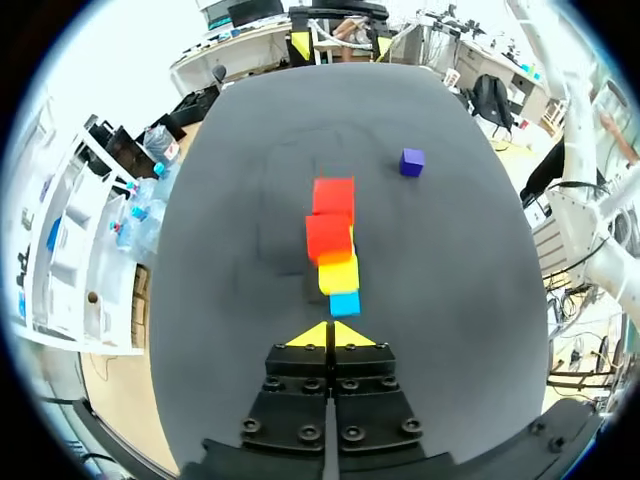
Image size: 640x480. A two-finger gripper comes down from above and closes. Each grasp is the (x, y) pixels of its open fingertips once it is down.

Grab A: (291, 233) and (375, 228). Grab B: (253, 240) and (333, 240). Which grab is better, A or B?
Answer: A

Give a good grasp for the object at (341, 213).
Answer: [[300, 243], [366, 239]]

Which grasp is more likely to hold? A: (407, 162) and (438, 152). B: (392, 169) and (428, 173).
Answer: B

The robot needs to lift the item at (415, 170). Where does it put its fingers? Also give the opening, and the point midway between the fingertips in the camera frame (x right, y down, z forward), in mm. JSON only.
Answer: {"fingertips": [[393, 164], [425, 168]], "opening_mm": 54, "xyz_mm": [127, -122, 298]}

